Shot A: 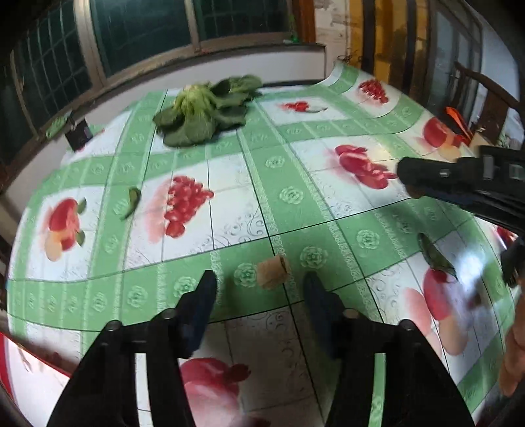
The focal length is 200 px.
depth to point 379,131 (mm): 265
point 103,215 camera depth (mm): 196
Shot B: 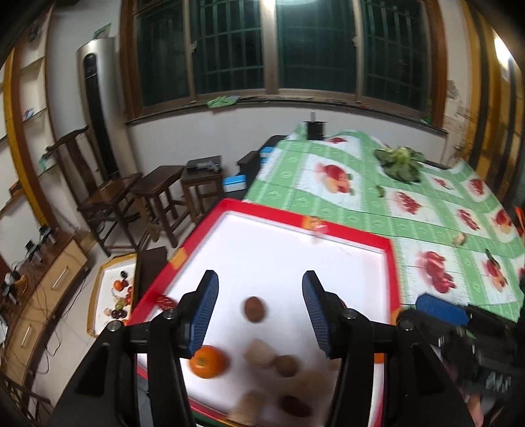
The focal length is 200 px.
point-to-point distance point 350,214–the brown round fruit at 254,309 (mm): 252
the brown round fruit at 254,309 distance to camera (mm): 177
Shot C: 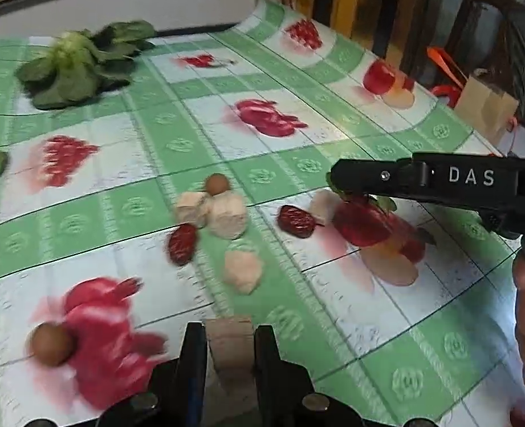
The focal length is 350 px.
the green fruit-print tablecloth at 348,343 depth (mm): 184
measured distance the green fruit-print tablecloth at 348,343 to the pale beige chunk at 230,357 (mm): 95
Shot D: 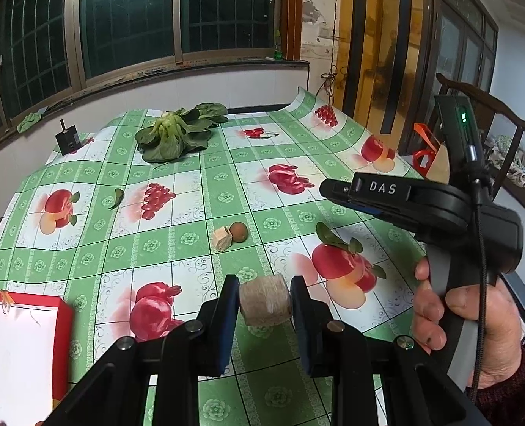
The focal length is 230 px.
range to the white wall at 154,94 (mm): 1038
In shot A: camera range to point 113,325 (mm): 62
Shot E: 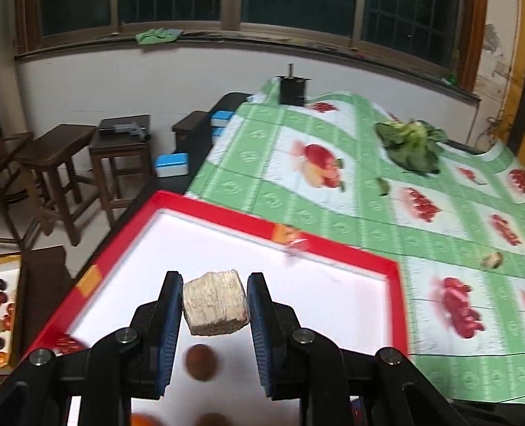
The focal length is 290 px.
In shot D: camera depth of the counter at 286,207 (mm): 311
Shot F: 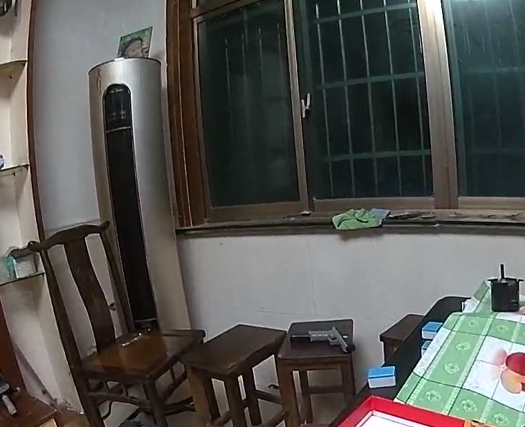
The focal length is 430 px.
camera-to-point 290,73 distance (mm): 1858
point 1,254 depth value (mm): 1681
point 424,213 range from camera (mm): 1567
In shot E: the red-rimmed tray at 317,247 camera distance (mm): 279
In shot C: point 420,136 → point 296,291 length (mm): 276
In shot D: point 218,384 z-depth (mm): 147
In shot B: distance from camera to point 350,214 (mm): 339
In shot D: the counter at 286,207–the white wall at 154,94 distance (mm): 1139
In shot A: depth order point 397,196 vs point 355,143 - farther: point 355,143
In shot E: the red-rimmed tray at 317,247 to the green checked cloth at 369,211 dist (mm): 147
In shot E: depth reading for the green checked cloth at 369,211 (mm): 386
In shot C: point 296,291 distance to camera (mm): 207
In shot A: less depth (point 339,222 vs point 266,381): point 266,381
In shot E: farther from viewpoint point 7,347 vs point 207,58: point 207,58
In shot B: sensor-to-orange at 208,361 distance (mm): 132
